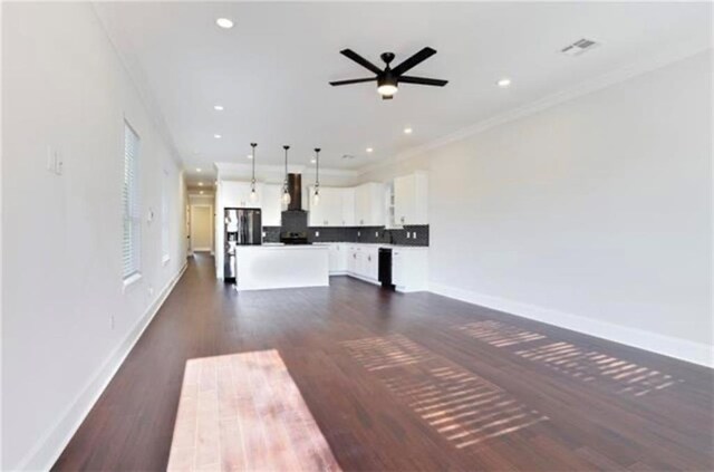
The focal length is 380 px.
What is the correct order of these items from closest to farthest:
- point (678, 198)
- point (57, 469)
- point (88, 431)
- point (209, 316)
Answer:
point (57, 469), point (88, 431), point (678, 198), point (209, 316)

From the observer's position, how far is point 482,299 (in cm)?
595

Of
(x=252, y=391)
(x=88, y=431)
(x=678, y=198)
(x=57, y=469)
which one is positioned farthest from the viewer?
(x=678, y=198)

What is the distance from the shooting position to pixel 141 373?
3201 mm

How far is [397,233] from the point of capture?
8734mm

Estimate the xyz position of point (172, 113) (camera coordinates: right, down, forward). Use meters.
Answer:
(-2.61, -1.74, 5.40)

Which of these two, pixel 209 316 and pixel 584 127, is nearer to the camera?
pixel 584 127

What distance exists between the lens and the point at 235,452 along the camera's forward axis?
2053 mm

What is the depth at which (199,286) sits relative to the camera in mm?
8055

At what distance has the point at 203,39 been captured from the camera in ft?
10.8

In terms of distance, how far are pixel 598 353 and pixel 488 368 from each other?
4.24 feet

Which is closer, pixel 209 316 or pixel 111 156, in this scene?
pixel 111 156

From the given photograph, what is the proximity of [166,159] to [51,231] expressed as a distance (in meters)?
5.37

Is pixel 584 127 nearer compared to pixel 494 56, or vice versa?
pixel 494 56

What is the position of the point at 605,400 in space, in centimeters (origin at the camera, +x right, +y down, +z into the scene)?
(177, 117, 273)

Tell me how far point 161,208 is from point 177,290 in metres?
1.98

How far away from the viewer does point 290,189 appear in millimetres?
9266

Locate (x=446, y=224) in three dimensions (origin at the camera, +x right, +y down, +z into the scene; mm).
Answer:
(1612, -200, 6852)

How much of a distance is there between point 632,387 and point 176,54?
480 cm

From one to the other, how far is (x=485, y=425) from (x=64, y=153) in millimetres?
3001

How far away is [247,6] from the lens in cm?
281

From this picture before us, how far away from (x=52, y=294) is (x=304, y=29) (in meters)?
2.58

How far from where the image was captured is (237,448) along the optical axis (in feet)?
6.87
